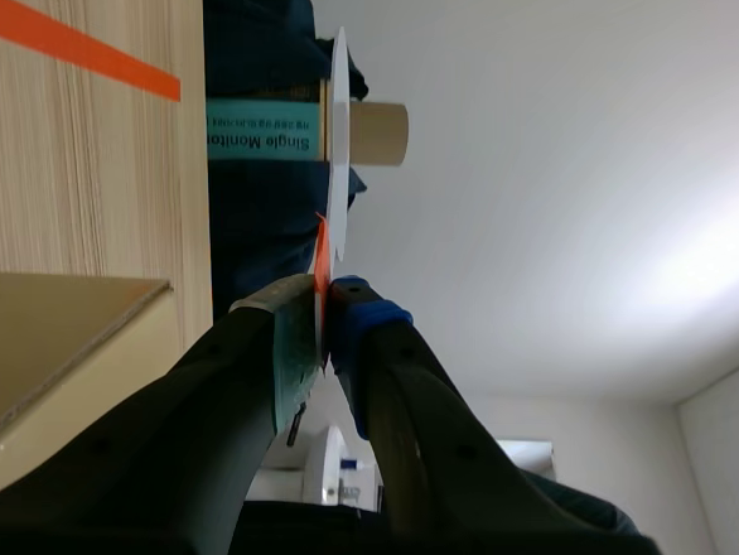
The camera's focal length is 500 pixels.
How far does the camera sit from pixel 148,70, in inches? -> 14.3 inches
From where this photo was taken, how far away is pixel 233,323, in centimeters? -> 9.7 centimeters
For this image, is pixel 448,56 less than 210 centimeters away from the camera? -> yes
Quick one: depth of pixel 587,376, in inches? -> 83.2 inches
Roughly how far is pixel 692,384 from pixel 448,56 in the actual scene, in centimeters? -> 191.5 centimeters
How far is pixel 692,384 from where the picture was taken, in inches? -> 82.9 inches
